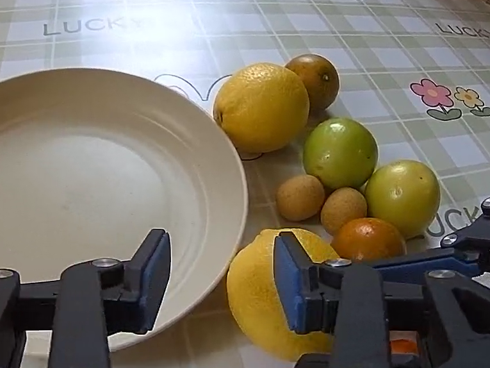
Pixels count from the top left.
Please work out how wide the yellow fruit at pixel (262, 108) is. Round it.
0.06 metres
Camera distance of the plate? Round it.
0.27 metres
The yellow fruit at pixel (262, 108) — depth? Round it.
0.28 metres
